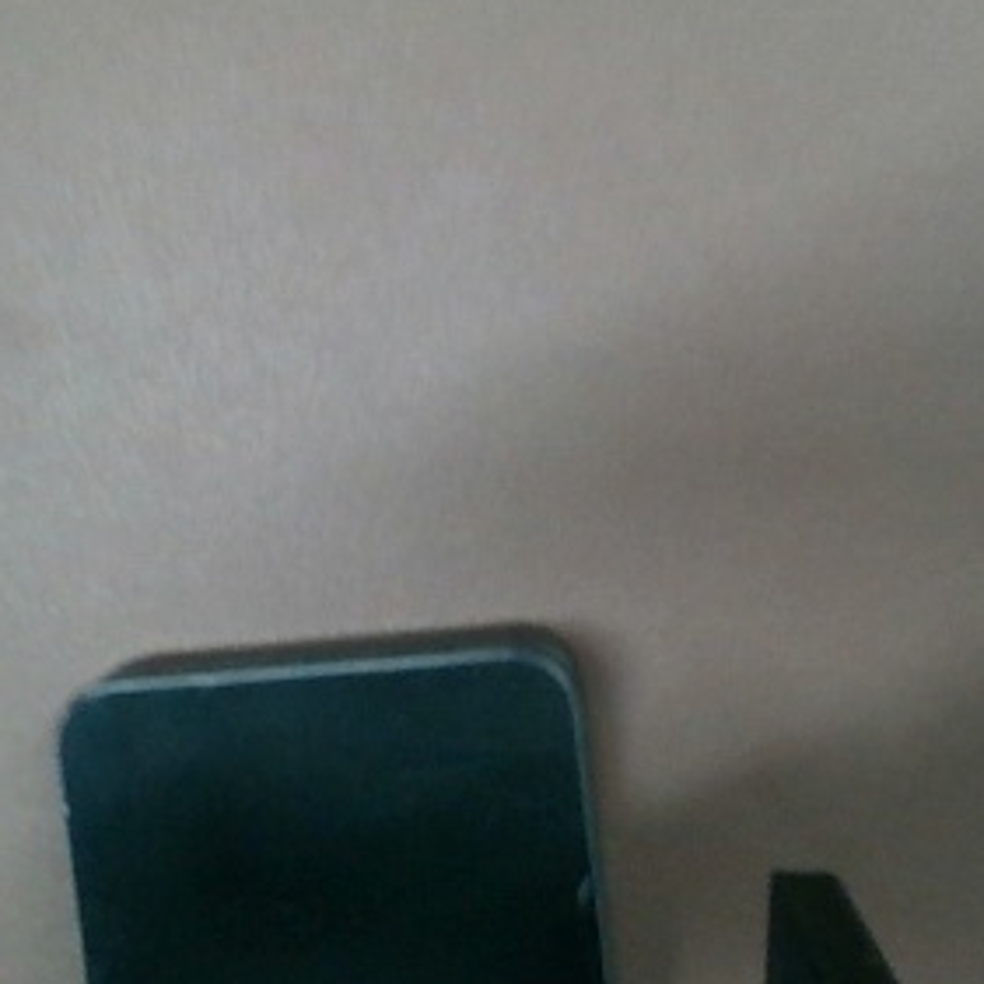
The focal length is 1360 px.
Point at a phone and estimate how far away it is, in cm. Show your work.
Position in the image: (334, 842)
Opposite edges: (89, 977), (602, 933)
Size in the image = sqrt((602 - 89)**2 + (977 - 933)**2) = 515 px
Actual size ~ 7.2 cm
Depth = focal length * actual size / size in the image = 1360 * 7.2 / 515 = 19.0 cm
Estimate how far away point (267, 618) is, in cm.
19.8
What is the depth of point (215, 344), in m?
0.198
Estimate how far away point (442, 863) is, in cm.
18.1
